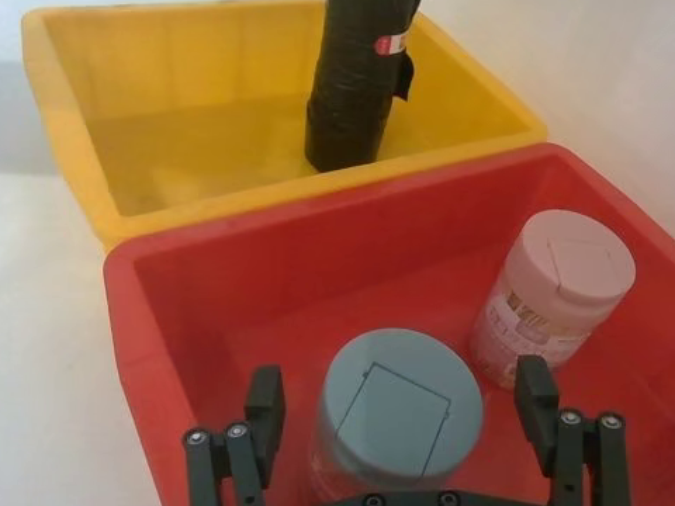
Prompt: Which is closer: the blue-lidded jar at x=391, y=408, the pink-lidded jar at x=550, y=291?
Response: the blue-lidded jar

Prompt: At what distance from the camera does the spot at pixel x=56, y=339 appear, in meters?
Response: Estimated at 0.253 m.

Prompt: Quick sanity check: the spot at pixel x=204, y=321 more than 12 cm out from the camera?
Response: Yes

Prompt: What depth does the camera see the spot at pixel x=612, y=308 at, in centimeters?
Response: Estimated at 21.3 cm.

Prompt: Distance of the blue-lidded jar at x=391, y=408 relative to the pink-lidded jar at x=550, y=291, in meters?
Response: That's roughly 0.088 m.

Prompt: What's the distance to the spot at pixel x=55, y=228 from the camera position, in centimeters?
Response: About 29.4 cm.

